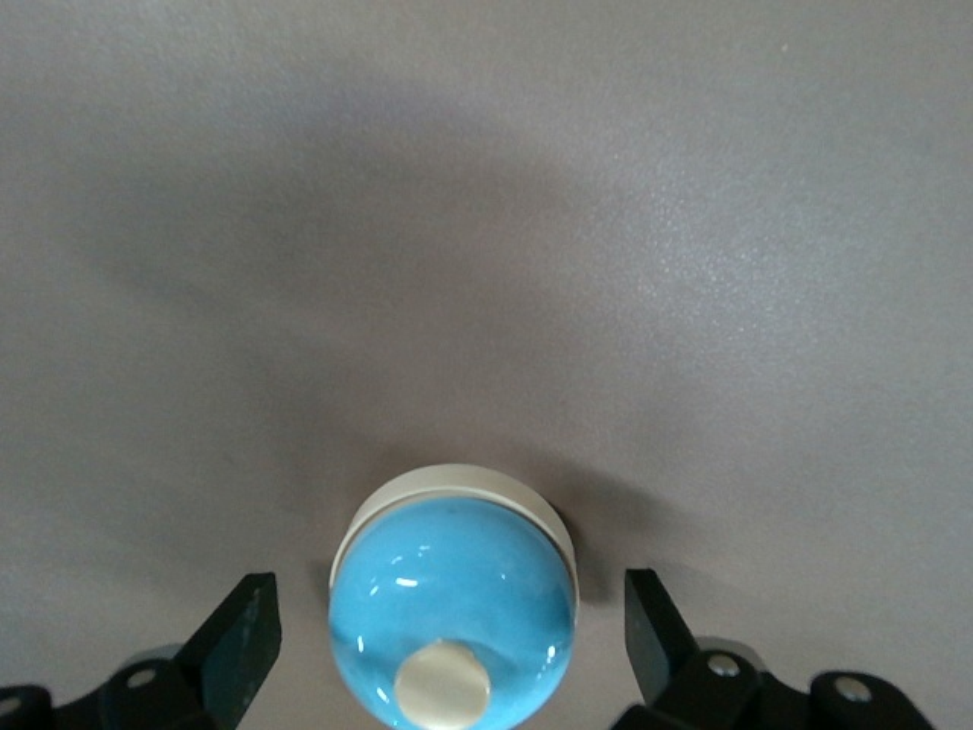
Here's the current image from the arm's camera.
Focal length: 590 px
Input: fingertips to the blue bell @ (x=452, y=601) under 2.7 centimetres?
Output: No.
